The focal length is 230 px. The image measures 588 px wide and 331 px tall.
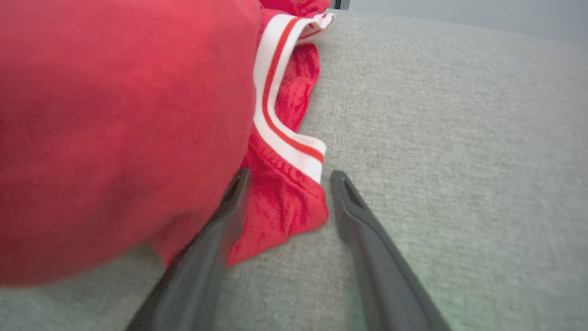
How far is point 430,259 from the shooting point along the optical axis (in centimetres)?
8.1

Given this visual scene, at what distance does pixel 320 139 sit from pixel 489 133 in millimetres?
89

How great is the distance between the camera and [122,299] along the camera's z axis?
0.246 ft

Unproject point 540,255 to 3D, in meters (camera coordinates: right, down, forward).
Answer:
(0.095, 0.036, 0.081)

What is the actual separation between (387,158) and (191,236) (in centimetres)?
8.8

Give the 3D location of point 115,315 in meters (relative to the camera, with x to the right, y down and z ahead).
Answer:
(-0.061, 0.052, 0.073)

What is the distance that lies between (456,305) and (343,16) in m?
0.217

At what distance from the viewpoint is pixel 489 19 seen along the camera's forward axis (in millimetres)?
398

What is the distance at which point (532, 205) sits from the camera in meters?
0.092

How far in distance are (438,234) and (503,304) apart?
0.097 feet

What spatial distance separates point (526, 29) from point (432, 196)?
54.9 centimetres

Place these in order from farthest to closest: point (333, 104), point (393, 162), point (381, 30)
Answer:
point (381, 30)
point (333, 104)
point (393, 162)

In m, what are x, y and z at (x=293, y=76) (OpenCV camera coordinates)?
(0.000, -0.049, 0.128)

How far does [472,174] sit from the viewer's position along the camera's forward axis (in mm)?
100

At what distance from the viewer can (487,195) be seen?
0.094m

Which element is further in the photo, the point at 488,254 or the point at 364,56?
the point at 364,56

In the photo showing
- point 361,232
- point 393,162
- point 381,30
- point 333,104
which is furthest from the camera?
point 381,30

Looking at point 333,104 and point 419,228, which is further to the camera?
point 333,104

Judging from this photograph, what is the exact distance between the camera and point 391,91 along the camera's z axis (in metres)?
0.132

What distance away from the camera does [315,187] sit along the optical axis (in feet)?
0.307

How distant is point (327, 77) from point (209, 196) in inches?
4.05

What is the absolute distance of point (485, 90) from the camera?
0.442ft

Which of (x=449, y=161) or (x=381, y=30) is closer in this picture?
(x=449, y=161)
